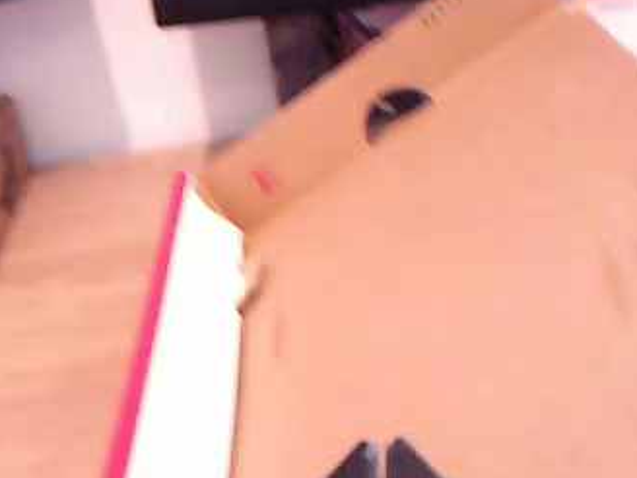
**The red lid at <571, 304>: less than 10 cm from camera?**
no

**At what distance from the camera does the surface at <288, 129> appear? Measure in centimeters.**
Approximately 47.7 cm.

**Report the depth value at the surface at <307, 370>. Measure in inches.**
Close to 12.6 in.

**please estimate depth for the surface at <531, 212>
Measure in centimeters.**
Roughly 29.8 cm from the viewpoint.

